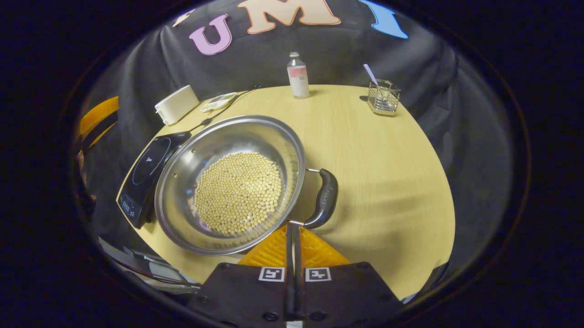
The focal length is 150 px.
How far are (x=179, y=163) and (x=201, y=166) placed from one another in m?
0.056

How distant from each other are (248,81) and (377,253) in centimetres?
85.2

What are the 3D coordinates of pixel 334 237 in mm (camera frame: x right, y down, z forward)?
(62, 117, 191)

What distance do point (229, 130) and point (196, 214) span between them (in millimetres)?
207

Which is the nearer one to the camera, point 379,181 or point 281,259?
point 281,259

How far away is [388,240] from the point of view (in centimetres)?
16.7

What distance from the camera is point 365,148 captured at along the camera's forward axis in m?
0.289

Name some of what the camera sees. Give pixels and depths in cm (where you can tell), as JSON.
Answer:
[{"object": "steel pot", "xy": [182, 196], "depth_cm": 23.8}, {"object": "black induction cooktop", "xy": [146, 171]}, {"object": "wooden table", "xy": [383, 173], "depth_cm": 24.5}]

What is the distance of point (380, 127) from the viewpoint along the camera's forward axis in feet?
1.067

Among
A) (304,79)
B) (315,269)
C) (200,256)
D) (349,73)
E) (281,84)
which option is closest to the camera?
(315,269)

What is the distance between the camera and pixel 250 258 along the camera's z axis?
85mm

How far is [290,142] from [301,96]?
1.091 feet

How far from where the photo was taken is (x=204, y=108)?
52.7 cm

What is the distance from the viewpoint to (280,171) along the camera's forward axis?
266mm

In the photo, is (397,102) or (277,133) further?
(397,102)

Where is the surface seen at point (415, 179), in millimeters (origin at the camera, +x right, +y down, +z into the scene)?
(252, 26, 221)

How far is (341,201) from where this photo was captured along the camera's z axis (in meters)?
0.227

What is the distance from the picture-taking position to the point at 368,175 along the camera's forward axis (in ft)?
0.812
